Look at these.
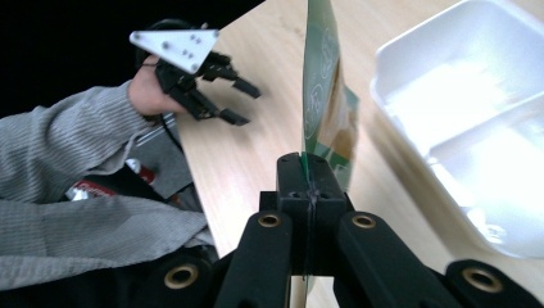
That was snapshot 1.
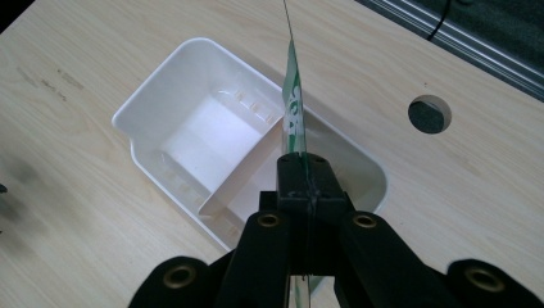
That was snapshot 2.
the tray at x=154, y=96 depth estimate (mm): 278
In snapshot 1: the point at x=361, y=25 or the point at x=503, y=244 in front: point at x=503, y=244
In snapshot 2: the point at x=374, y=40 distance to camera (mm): 351
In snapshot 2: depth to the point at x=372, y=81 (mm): 339
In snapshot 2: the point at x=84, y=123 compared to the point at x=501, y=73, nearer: point at x=84, y=123
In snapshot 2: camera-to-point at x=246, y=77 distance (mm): 280
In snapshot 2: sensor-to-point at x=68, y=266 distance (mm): 321
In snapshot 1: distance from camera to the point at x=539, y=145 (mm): 291
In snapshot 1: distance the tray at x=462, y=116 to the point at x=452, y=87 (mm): 41
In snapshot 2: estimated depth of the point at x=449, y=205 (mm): 301
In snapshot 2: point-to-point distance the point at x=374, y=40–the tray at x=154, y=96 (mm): 271
